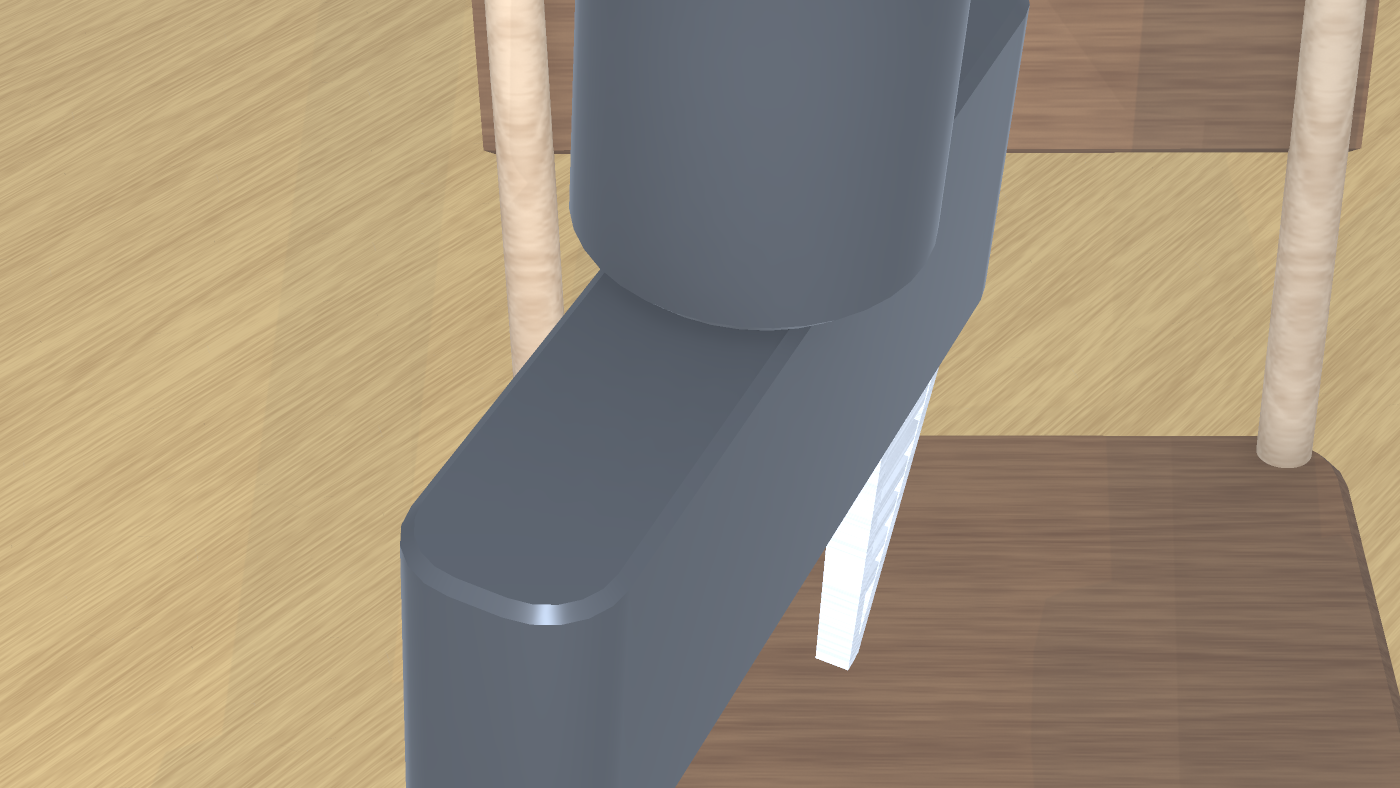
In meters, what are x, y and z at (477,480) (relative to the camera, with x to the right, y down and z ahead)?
(-0.025, 0.010, 0.322)

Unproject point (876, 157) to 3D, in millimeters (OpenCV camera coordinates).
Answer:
(20, -27, 327)

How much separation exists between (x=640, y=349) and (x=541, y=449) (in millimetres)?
21

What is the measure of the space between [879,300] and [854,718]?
0.967m

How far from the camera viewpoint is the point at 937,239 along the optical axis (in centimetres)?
39.5

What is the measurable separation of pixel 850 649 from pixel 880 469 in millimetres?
43

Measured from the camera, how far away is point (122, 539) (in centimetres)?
217.9

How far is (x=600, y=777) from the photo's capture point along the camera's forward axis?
1.083 ft

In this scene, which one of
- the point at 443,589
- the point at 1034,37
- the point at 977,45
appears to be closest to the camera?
the point at 443,589

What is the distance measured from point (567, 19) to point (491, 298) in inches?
44.31

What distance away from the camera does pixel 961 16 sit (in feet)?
1.072

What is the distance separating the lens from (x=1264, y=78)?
1.334 m

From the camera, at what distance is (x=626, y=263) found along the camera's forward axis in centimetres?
34.1

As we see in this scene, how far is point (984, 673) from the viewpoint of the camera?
132.1cm

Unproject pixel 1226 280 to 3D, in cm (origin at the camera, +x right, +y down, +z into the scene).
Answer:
(45.2, -9.7, 244.0)

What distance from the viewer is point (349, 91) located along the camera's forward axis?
275.7 centimetres

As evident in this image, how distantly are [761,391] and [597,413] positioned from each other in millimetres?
20

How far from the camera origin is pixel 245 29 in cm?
287.0

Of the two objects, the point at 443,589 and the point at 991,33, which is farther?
the point at 991,33

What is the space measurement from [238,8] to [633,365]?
8.664ft

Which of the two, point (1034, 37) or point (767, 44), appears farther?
point (1034, 37)

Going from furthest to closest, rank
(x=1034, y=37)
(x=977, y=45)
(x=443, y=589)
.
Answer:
(x=1034, y=37) > (x=977, y=45) > (x=443, y=589)
